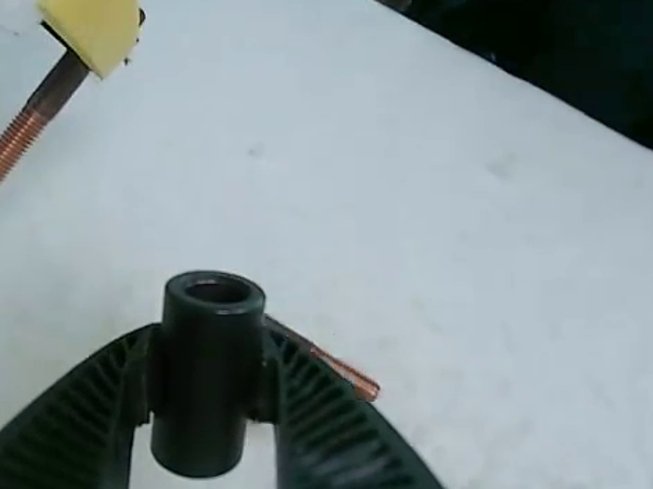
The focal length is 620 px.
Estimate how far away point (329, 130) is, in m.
0.367
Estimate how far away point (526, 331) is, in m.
0.285
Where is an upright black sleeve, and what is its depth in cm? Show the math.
Pixel: (211, 387)
Endpoints: (203, 477), (211, 271)
Span in the image = √((211 − 203)² + (477 − 271)²) = 206 px
Actual span ≈ 4.2 cm
Depth = focal length × actual span / span in the image = 620 × 4.2 / 206 = 12.6 cm
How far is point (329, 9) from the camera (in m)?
0.469
